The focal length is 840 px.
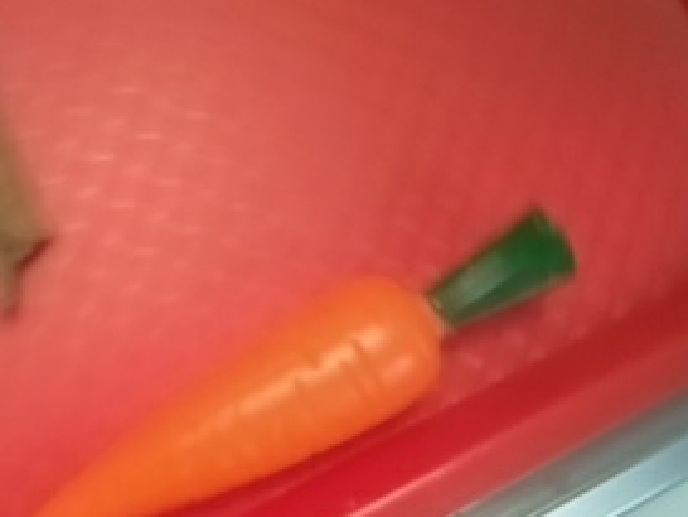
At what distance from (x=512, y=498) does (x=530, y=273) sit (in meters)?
0.050

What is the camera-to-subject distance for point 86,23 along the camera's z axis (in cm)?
19.3

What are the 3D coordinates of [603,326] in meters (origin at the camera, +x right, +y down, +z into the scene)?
(0.063, 0.016, 0.207)

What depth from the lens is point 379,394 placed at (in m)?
0.178

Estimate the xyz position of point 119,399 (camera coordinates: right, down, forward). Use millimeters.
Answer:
(-49, 30, 179)

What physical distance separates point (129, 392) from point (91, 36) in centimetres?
8.2

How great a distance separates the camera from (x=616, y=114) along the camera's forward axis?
219mm

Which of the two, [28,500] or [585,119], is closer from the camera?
[28,500]

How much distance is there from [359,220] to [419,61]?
0.138ft

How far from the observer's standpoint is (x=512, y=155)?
21.1 cm

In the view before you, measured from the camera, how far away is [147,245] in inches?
7.35

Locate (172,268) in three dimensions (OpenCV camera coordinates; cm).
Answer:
(-3.8, 0.2, 18.7)

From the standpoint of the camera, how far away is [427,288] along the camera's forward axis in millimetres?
194

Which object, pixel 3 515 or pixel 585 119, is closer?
pixel 3 515

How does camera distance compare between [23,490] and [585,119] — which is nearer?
[23,490]

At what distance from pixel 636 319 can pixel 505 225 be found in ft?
0.127

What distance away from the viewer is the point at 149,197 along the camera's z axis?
189 mm

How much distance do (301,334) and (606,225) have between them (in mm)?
83

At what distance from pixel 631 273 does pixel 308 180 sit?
0.269 feet

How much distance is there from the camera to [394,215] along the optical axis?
20.1 centimetres

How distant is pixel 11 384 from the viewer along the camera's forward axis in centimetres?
17.4
